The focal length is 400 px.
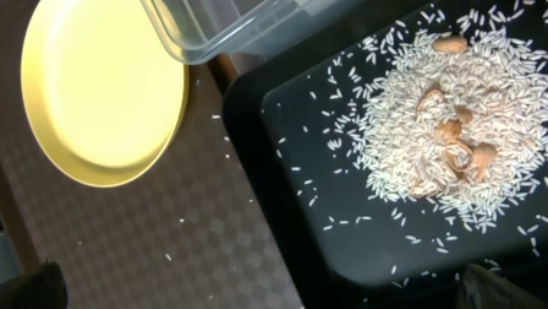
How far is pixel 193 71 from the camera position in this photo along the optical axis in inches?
12.20

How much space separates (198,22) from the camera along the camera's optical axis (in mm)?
257

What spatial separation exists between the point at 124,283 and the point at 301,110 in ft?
0.771

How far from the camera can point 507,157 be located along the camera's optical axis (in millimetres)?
236

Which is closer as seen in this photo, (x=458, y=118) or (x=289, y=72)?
(x=458, y=118)

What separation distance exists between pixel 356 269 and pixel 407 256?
36 millimetres

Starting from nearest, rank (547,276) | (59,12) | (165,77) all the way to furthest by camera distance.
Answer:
(547,276) < (165,77) < (59,12)

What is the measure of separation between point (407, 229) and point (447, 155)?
54 millimetres

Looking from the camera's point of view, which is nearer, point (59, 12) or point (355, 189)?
point (355, 189)

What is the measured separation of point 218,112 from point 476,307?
0.242 m

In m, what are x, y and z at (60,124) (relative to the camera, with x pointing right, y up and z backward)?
(-0.201, 0.028, -0.363)

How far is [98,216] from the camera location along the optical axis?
0.367 metres

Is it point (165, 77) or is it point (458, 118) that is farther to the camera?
point (165, 77)

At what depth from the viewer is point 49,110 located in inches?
14.29

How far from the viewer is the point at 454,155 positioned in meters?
0.246

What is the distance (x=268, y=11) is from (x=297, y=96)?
0.349 ft

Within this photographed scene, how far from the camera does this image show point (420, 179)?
0.255m

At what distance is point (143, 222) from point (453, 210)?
9.73 inches

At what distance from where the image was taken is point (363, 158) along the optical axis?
0.877 feet

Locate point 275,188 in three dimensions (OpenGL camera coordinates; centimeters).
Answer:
(0.1, -2.4, -28.7)

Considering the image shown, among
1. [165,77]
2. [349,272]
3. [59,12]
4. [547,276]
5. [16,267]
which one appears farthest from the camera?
[16,267]

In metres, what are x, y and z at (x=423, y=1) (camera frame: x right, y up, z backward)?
(0.090, 0.092, -0.242)

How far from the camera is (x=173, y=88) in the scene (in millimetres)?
317
